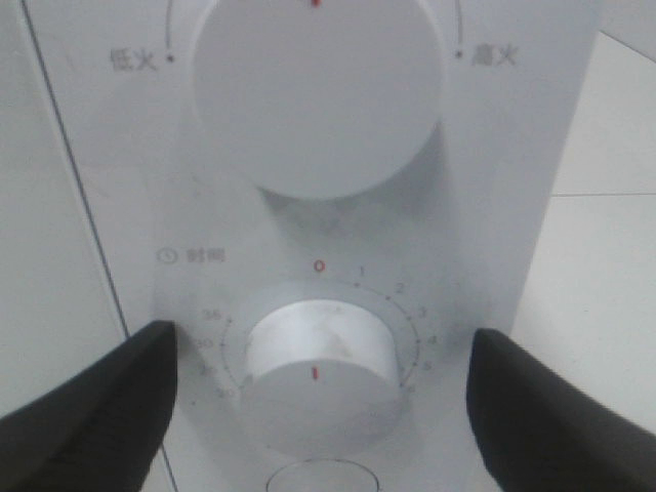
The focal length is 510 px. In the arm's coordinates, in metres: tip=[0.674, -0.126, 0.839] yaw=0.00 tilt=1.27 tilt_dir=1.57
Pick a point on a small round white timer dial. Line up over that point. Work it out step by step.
Small round white timer dial: pixel (316, 374)
Spot straight below the gripper: (328, 360)
Offset right in the image ≈ -0.003 m
Offset up in the image ≈ -0.010 m
Image right, in the arm's axes = (cos(yaw), sin(yaw)) = (cos(0.00), sin(0.00)) = (1.000, 0.000)
Image up, in the arm's axes = (-sin(yaw), cos(yaw)) = (0.000, 1.000)
Move = offset right × image right + offset up × image up = -0.003 × (1.000, 0.000) + (-0.010) × (0.000, 1.000) = (-0.003, -0.010) m
New position = tip + move = (0.674, -0.126) + (-0.003, -0.010) = (0.671, -0.136) m
Length of the move = √((-0.003)² + (-0.010)²) = 0.010 m
Already lined up (within 0.02 m)? 0.010 < 0.02, so yes
